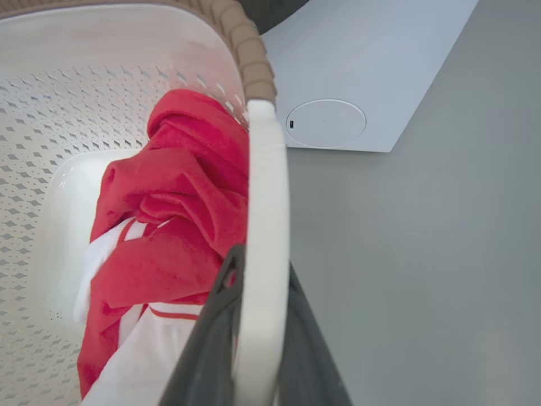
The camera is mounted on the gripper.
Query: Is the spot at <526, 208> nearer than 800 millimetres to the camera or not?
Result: yep
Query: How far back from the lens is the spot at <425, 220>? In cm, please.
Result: It's about 37.4 centimetres away.
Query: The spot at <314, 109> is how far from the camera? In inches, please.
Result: 13.1 inches from the camera.
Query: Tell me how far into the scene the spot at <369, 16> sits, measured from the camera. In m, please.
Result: I'd say 0.218 metres.
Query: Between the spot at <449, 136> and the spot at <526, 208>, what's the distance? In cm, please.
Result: It comes to 13.1 centimetres.
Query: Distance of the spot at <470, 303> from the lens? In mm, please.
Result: Roughly 336 millimetres.
